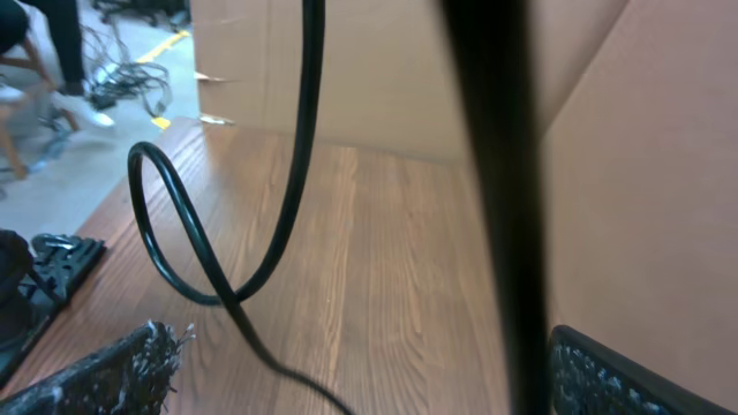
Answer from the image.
The range from the camera to pixel column 215, row 28 is 745 millimeters.
Comparing pixel column 141, row 115 and pixel column 331, row 349, the smaller distance from the camera belongs to pixel column 331, row 349.
The distance between the camera and pixel column 46, row 203 comes out to 1747 millimeters.
Between pixel column 81, row 130 and pixel column 250, row 83, the one more in the foreground is pixel column 250, row 83.
From the lens, pixel column 377, row 397 is about 483 millimeters away.
